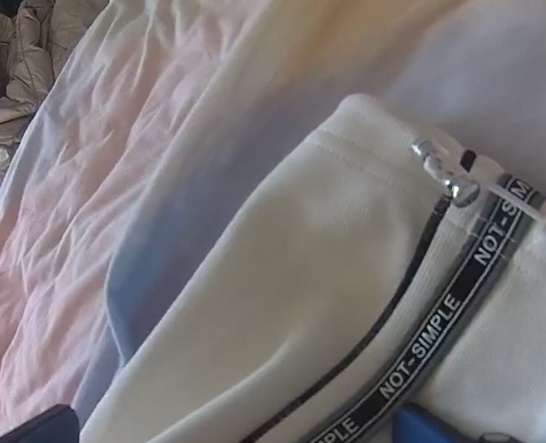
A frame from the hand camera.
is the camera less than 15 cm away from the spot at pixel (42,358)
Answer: no
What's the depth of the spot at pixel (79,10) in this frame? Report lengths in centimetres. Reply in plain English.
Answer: 93.0 cm or so.
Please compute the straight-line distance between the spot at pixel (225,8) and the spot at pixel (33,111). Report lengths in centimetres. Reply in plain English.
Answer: ~77.9 cm
